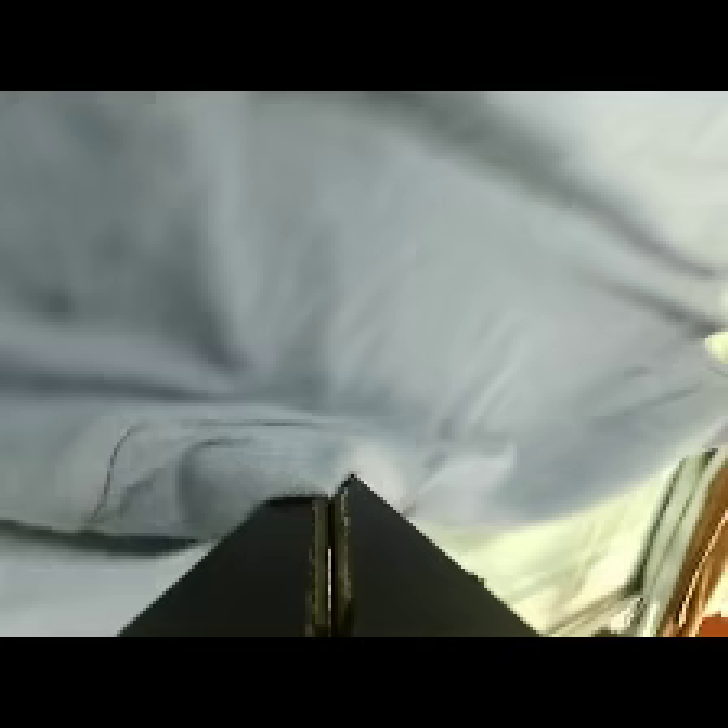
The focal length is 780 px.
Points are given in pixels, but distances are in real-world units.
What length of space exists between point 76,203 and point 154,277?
3.4 cm

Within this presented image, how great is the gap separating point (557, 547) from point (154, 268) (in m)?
0.422

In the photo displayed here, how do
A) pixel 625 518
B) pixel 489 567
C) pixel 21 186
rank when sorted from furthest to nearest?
pixel 625 518 > pixel 489 567 > pixel 21 186

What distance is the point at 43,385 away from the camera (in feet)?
0.718

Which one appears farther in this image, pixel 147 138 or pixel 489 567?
pixel 489 567

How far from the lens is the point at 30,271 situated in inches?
7.93

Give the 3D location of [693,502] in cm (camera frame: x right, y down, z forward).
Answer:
(32.8, 11.6, 72.2)

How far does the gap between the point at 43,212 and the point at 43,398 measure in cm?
5.3

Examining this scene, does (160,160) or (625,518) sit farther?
(625,518)

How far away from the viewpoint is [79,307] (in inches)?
8.51

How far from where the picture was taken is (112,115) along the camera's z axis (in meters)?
0.199

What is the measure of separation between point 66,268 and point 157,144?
0.041 meters

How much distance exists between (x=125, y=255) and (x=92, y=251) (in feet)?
0.033

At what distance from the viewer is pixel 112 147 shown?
20.3 cm

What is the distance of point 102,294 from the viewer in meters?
0.219

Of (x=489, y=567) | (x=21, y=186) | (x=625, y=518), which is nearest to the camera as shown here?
(x=21, y=186)

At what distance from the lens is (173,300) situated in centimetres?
23.7

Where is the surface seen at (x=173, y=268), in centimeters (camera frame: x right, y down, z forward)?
(-4.9, -3.2, 23.2)

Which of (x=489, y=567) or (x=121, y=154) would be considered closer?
(x=121, y=154)

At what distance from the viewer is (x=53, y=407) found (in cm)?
22.2

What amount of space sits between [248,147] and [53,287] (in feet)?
0.233

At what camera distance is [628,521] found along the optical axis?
0.656 m

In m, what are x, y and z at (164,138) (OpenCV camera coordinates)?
(-0.047, -0.065, 0.212)
